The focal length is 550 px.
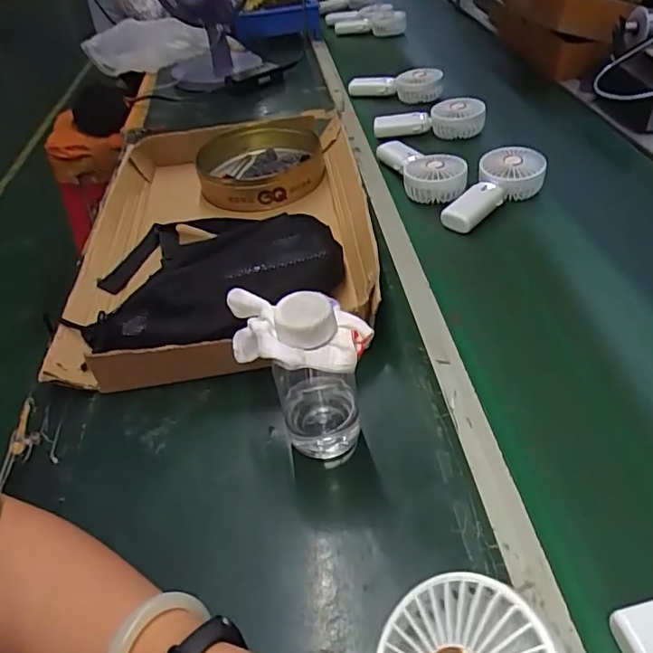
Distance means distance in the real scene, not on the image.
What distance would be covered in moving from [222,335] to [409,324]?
189 millimetres

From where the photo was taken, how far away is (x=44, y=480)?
486 millimetres

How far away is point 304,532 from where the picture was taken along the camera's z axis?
42.9 cm

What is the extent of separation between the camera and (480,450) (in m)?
0.474

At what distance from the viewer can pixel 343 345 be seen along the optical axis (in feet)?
1.269

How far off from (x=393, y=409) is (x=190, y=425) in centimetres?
18.9

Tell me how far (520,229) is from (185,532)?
0.552m

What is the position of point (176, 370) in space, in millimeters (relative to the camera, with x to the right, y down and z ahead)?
(-144, 42, 528)

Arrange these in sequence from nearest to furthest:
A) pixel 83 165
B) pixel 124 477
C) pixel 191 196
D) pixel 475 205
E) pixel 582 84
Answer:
1. pixel 124 477
2. pixel 475 205
3. pixel 191 196
4. pixel 582 84
5. pixel 83 165

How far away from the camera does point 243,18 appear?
1177 millimetres

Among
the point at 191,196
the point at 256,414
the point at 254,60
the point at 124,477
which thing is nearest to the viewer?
the point at 124,477

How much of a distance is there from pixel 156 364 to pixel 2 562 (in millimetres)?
211

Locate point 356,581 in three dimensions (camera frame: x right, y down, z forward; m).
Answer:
(0.022, 0.184, 0.397)

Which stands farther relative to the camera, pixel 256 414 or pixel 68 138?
pixel 68 138

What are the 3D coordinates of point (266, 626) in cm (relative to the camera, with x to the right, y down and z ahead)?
(-4.1, 20.3, 37.2)

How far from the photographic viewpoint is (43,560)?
356mm

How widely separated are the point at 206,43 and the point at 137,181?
440mm

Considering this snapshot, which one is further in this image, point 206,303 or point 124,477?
point 206,303

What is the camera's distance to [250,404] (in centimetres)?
52.6

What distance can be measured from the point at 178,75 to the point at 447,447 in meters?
0.968

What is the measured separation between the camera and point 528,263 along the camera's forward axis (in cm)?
70.2

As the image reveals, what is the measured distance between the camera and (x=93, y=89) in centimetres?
145.7

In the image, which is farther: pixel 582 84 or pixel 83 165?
pixel 83 165
